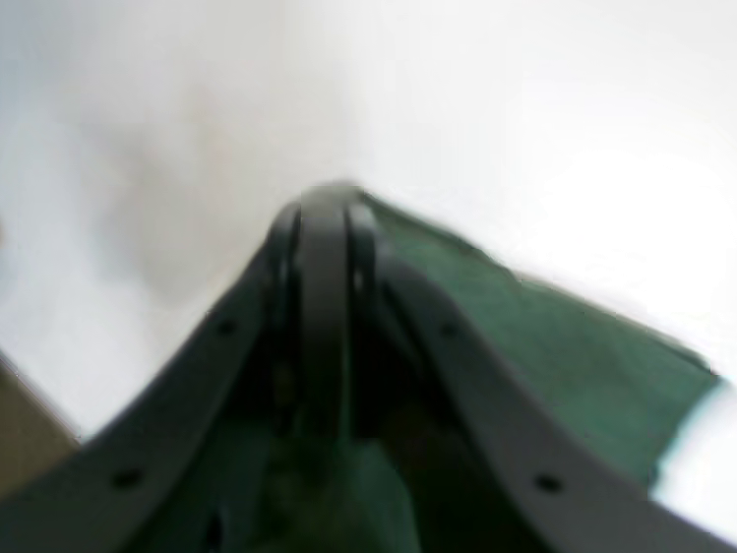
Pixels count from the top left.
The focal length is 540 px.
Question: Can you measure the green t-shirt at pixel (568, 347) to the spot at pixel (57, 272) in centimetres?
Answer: 28.2

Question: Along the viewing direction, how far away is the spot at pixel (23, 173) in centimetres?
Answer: 31.3

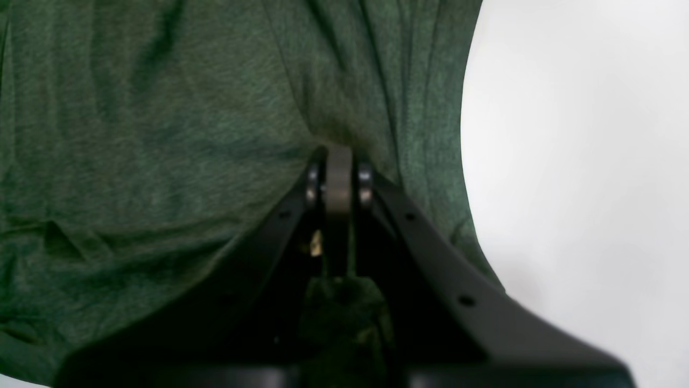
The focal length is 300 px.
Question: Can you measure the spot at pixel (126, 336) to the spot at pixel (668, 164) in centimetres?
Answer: 22.0

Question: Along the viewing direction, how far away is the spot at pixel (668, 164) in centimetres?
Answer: 14.2

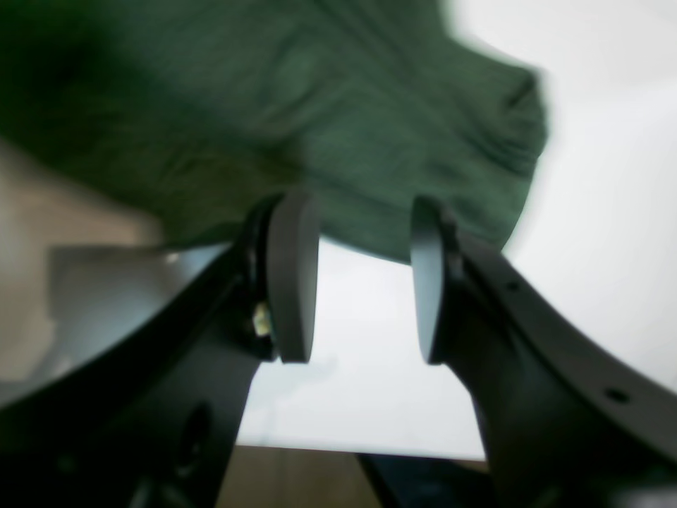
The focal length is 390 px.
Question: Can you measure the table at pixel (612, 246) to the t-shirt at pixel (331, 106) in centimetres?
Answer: 25.1

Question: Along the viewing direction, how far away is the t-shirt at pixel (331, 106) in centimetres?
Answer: 20.7

